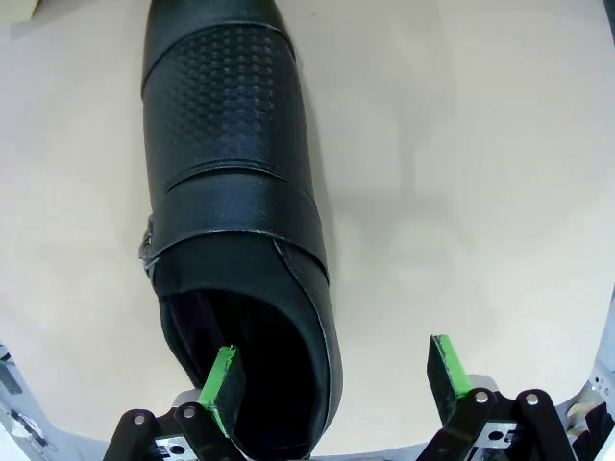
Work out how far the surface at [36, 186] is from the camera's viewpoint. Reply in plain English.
About 20.9 cm from the camera.
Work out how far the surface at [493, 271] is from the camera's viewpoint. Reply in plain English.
About 20.8 cm from the camera.
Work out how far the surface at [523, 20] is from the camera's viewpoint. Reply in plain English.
About 15.5 cm from the camera.
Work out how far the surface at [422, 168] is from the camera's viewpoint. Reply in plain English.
About 19.1 cm from the camera.
